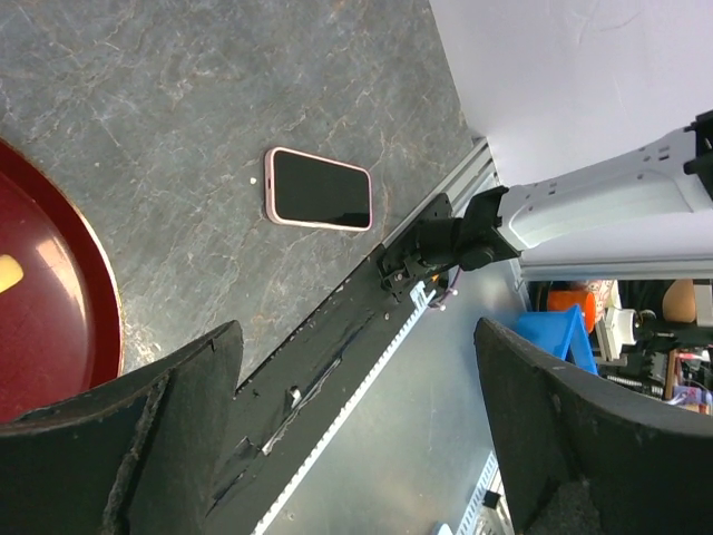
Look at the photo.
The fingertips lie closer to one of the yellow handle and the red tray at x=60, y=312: the yellow handle.
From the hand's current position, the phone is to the left.
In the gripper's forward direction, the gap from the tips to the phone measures 28.0 cm.
